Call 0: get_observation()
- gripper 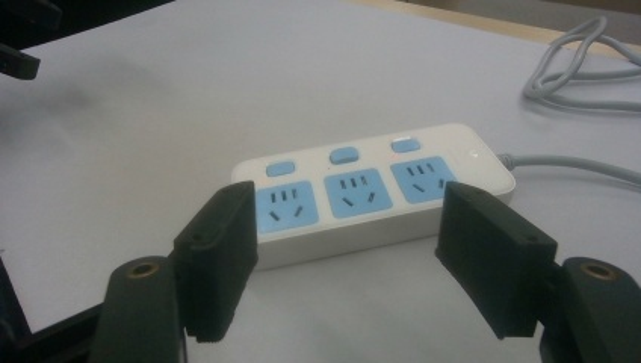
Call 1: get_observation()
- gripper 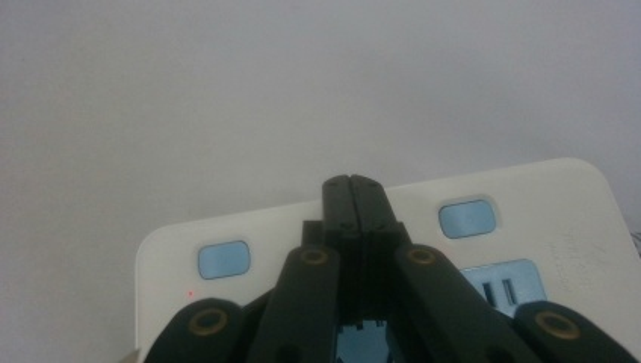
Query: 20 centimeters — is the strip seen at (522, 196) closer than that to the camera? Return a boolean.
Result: True
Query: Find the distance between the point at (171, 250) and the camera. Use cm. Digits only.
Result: 11.5
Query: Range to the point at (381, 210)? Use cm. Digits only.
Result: 8.3
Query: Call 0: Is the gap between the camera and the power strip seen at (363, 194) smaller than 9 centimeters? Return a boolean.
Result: False
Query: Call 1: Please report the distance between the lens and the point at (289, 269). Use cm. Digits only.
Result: 6.7
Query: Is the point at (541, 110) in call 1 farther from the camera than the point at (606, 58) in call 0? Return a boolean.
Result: False
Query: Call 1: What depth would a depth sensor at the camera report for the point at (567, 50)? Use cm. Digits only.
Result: 15.9
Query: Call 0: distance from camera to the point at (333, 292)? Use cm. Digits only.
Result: 18.2
